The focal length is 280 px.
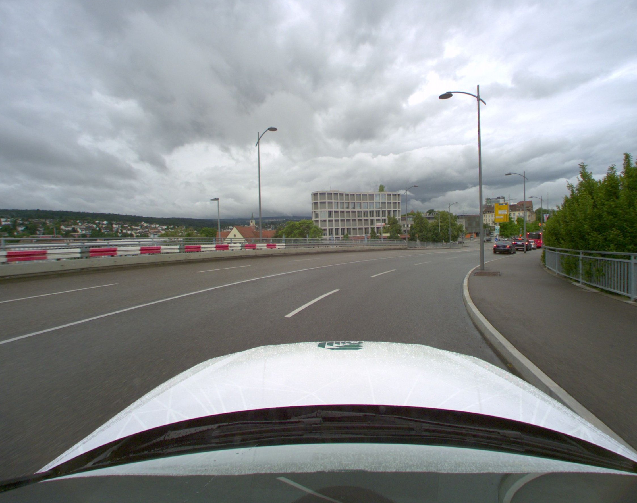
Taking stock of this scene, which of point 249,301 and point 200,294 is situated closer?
point 249,301

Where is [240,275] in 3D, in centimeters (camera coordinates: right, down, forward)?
(-291, 87, 1064)

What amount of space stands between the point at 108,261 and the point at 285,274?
23.6 ft

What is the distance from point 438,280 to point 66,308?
34.5ft

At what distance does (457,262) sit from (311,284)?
42.5 feet

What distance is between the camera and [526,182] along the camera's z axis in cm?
2717

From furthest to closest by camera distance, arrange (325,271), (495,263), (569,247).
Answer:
(495,263) → (325,271) → (569,247)

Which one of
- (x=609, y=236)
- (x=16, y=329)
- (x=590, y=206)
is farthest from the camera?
(x=590, y=206)

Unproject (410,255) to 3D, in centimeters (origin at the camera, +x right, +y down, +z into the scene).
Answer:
(777, 28, 2263)

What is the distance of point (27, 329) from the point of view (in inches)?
188

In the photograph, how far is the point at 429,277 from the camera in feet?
36.3

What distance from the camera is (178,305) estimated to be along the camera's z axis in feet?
20.4

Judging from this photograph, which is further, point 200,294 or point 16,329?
point 200,294

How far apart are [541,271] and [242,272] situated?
39.4 ft

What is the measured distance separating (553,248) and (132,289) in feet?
52.5

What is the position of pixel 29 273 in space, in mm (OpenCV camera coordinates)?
(-9210, 674, 9540)

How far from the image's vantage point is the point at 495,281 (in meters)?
8.68

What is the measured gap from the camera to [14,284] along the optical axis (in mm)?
8953

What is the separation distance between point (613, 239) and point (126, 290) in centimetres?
1242

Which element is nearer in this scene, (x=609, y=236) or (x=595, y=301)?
(x=595, y=301)

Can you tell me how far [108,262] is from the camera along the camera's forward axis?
11660mm

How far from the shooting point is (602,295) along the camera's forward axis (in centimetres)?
580

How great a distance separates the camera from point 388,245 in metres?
33.4
